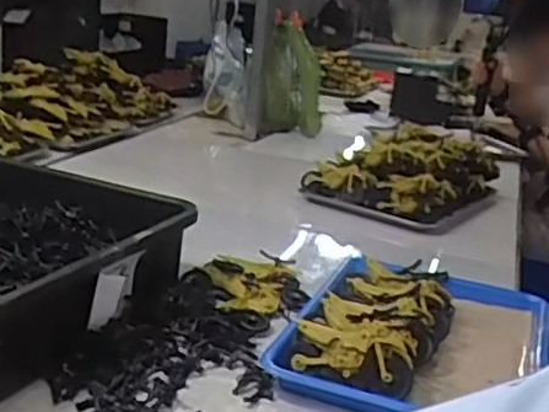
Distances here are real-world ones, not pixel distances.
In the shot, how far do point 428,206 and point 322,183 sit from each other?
18.5cm

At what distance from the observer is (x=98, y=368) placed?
0.646m

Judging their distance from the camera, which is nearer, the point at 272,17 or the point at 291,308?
the point at 291,308

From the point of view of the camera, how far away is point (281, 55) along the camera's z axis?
180.8 centimetres

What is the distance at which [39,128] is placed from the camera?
1.416m

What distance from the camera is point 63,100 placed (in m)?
1.516

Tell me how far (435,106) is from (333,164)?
101.2 cm

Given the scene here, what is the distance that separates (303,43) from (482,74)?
68.9cm

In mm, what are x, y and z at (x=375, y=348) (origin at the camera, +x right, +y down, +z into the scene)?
(89, 126, 648)

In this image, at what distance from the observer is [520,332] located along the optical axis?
85.1 centimetres

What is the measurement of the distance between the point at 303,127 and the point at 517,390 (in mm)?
1609

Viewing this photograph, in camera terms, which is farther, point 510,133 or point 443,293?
point 510,133

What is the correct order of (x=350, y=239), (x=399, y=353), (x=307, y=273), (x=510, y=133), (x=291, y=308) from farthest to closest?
(x=510, y=133) → (x=350, y=239) → (x=307, y=273) → (x=291, y=308) → (x=399, y=353)

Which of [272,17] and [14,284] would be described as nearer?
[14,284]

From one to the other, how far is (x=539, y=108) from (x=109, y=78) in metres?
1.133

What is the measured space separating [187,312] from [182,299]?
0.96 inches

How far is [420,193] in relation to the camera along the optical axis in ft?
3.866

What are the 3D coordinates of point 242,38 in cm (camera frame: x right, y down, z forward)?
(-9.7, -50.7, 221.4)

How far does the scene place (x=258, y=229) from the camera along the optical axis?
4.150ft

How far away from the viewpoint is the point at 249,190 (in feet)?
4.385

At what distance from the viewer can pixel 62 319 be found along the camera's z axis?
64.3cm

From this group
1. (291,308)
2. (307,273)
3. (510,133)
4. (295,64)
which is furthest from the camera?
(510,133)

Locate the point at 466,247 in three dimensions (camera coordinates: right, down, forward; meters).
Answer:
(0.294, 0.064, 1.121)
